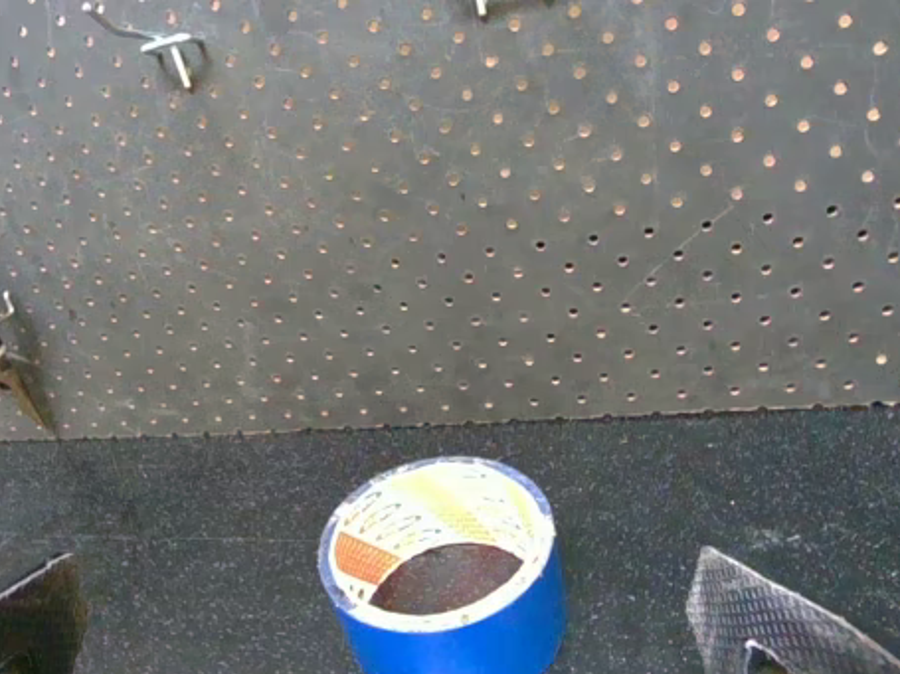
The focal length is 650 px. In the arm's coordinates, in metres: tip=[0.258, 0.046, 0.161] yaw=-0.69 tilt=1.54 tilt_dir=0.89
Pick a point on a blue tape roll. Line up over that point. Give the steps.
Blue tape roll: at (440, 582)
Going straight down, the gripper lands: below the image
Gap right in the image ≈ -0.014 m
Gap up in the image ≈ 0.132 m
Image right, in the arm's axes = (cos(yaw), sin(yaw)) = (cos(-0.69), sin(-0.69)) = (0.771, -0.637)
Image up, in the arm's axes = (-sin(yaw), cos(yaw)) = (0.637, 0.771)
Move = gap right × image right + gap up × image up = -0.014 × (0.771, -0.637) + 0.132 × (0.637, 0.771) = (0.073, 0.111) m
New position = tip + move = (0.258, 0.046) + (0.073, 0.111) = (0.331, 0.157) m
Length of the move = √(0.073² + 0.111²) = 0.133 m
Lined up before moving (within 0.02 m)? 0.133 ≥ 0.02, so no
